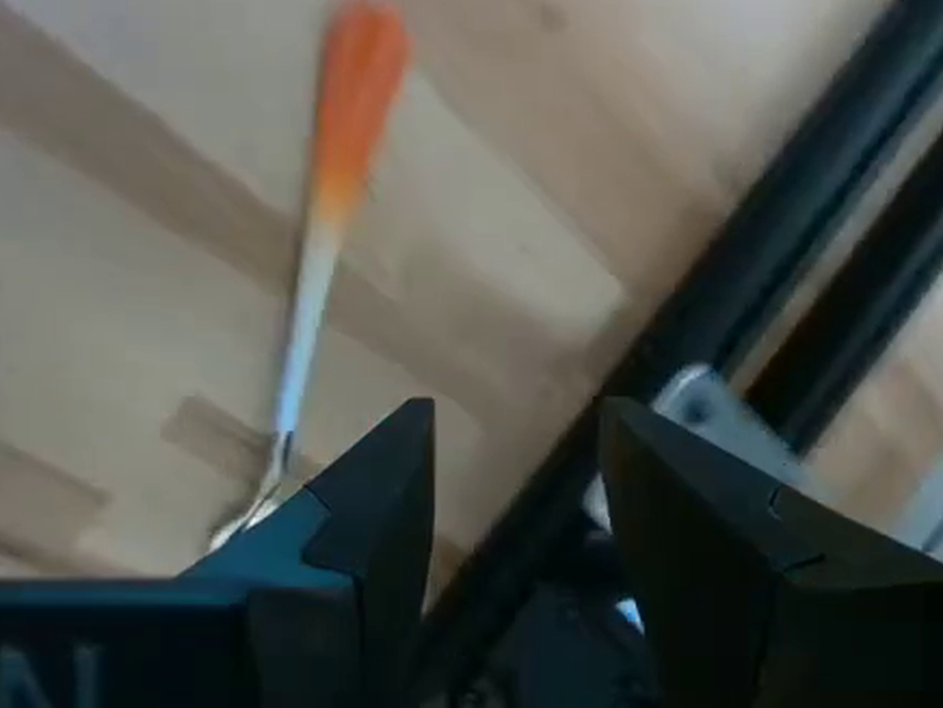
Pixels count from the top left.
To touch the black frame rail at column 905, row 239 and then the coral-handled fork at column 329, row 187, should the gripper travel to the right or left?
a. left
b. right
a
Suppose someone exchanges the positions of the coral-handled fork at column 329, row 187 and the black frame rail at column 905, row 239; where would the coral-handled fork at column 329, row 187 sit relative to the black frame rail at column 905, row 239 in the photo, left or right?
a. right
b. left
a
